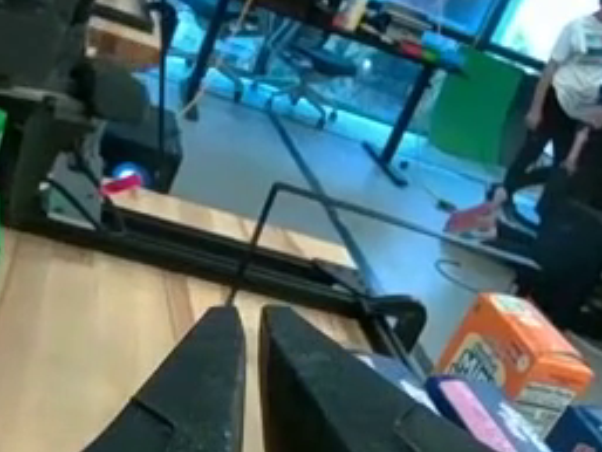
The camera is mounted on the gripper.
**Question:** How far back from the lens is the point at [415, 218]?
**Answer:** 3.972 m.

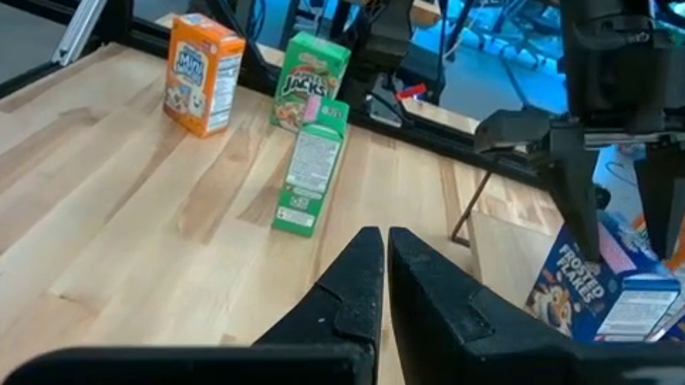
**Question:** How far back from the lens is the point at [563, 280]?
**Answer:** 0.346 m.

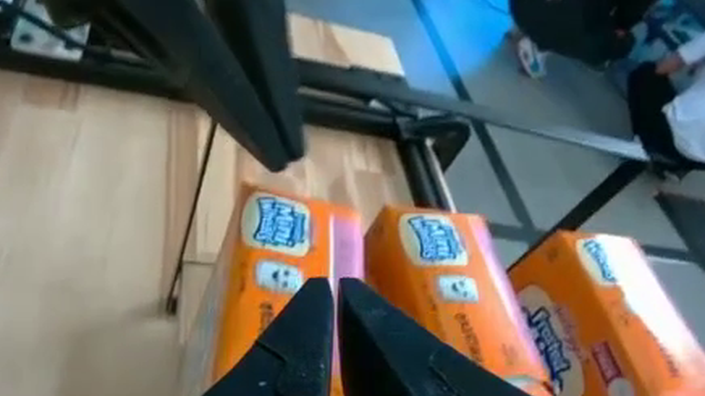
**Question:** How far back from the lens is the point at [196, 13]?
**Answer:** 0.126 m.

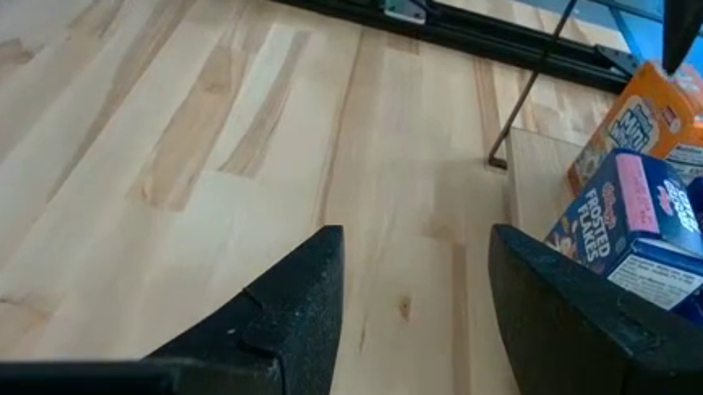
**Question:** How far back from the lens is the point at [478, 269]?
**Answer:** 0.414 m.

